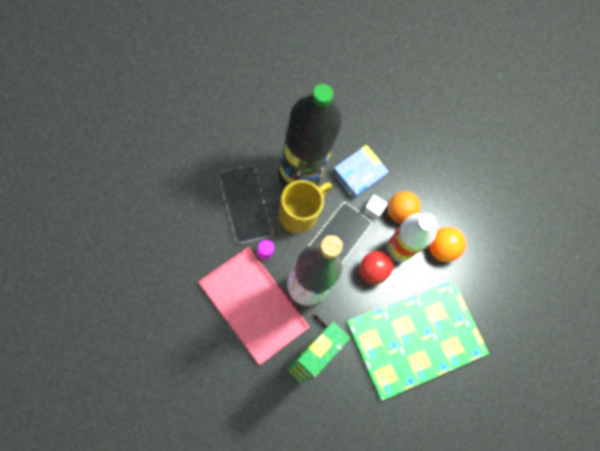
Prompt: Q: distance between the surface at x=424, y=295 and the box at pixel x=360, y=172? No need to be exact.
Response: Just about 0.28 m.

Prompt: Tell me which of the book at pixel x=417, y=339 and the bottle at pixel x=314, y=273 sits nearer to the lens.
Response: The bottle is nearer the lens.

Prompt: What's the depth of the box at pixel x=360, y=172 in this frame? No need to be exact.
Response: Close to 1.18 m.

